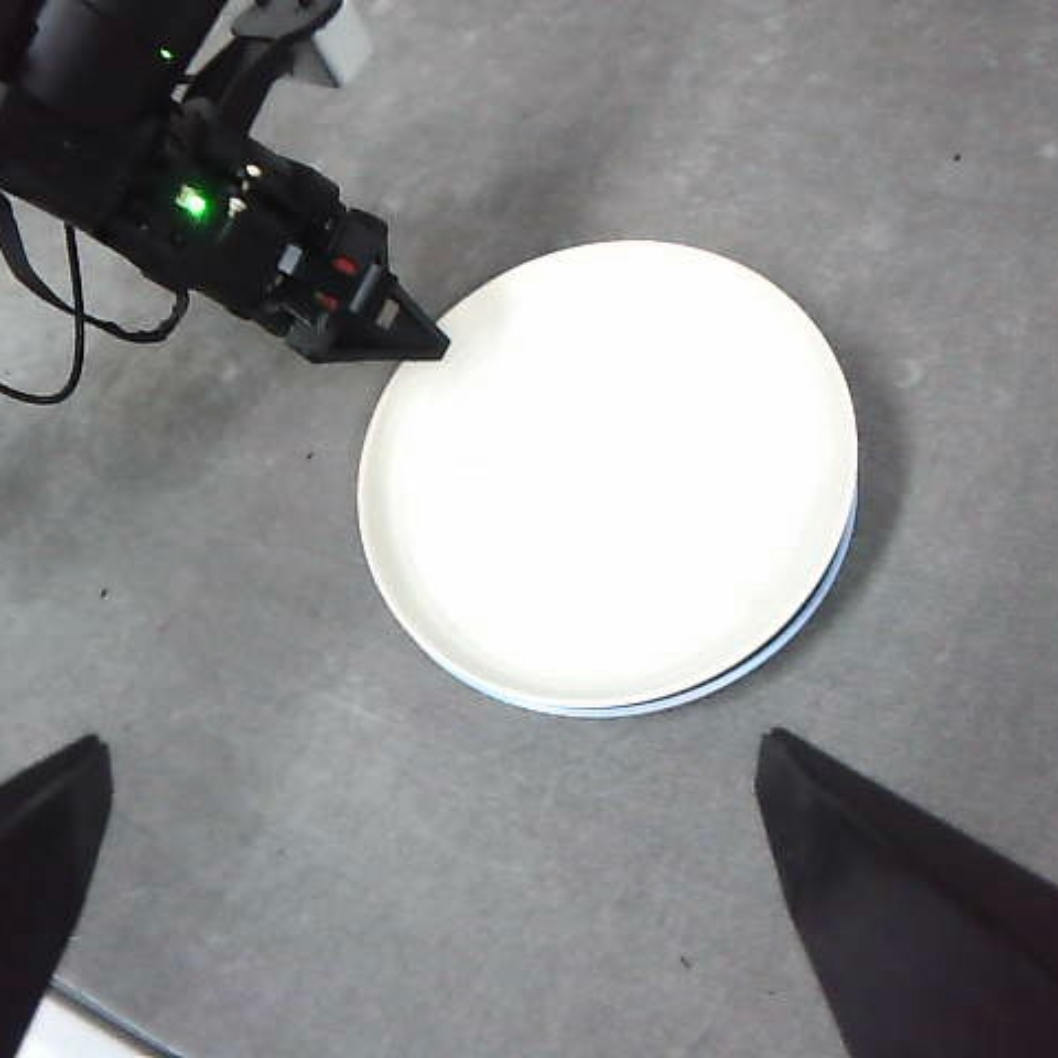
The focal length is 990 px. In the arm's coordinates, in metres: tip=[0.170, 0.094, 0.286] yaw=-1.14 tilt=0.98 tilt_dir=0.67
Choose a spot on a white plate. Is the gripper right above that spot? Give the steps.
White plate: at (605, 474)
Where the gripper would land: (689, 1021)
Error right in the picture ≈ -0.005 m
Error up in the picture ≈ 0.211 m
Picture right, in the arm's axes = (cos(yaw), sin(yaw)) = (cos(-1.14), sin(-1.14)) = (0.418, -0.909)
Picture up, in the arm's axes = (-sin(yaw), cos(yaw)) = (0.909, 0.418)
Move = error right × picture right + error up × picture up = -0.005 × (0.418, -0.909) + 0.211 × (0.909, 0.418) = (0.190, 0.093) m
New position = tip + move = (0.170, 0.094) + (0.190, 0.093) = (0.360, 0.187) m
Length of the move = √(0.190² + 0.093²) = 0.212 m
Lined up (within 0.02 m)? 0.212 ≥ 0.02, so no
